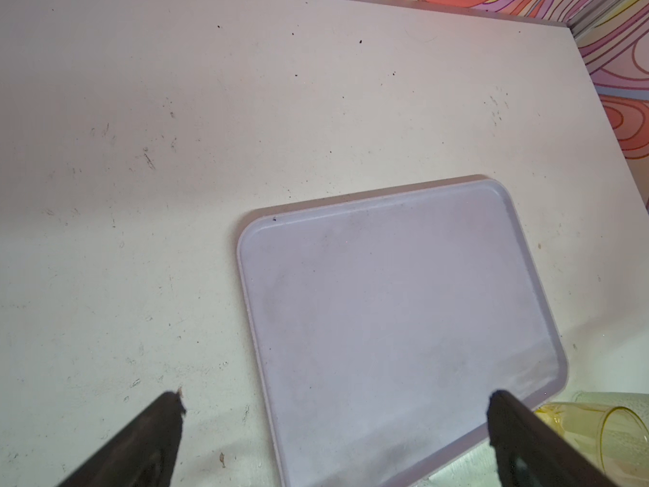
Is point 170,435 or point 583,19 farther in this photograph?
point 583,19

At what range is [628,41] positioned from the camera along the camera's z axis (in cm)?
59.8

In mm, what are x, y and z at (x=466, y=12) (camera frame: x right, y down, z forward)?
(247, -375, 535)

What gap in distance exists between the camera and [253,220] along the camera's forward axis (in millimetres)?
329

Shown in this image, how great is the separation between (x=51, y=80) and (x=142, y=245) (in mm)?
166

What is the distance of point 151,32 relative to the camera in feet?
1.103

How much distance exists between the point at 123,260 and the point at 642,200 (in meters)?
0.890

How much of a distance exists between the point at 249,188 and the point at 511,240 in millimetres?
358

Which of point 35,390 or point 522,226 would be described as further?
point 522,226

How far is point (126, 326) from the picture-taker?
0.908ft

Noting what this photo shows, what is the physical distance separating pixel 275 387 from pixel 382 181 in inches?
9.61

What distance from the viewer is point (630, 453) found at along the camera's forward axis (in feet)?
1.064

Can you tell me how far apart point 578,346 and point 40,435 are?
1.950ft

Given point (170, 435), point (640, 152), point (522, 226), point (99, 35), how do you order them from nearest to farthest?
point (170, 435), point (99, 35), point (522, 226), point (640, 152)

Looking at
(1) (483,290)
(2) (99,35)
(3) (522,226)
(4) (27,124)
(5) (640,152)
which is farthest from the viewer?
(5) (640,152)

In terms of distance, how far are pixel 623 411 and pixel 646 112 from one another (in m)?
0.579

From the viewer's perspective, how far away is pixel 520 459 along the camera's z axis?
0.079 metres

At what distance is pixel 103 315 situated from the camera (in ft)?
0.897

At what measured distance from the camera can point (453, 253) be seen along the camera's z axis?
401 millimetres

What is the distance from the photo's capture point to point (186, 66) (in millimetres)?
341

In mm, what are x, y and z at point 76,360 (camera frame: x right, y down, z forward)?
(-194, 85, 262)

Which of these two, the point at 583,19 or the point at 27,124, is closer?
the point at 27,124

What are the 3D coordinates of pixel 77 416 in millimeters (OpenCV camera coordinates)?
(-187, 122, 256)
